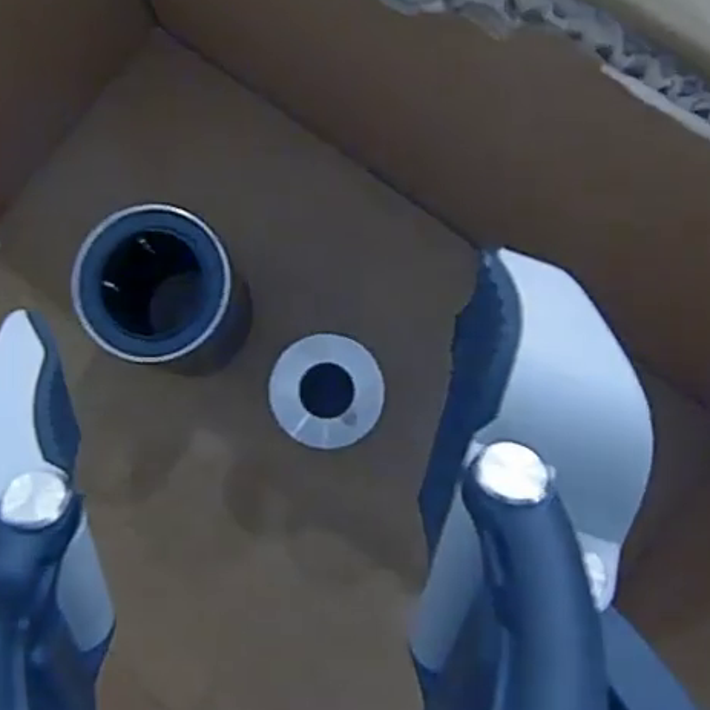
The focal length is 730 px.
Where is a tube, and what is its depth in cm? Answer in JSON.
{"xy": [154, 289], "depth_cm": 26.9}
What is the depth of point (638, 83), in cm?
14.7
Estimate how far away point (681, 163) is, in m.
0.16
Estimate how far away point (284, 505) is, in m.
0.28
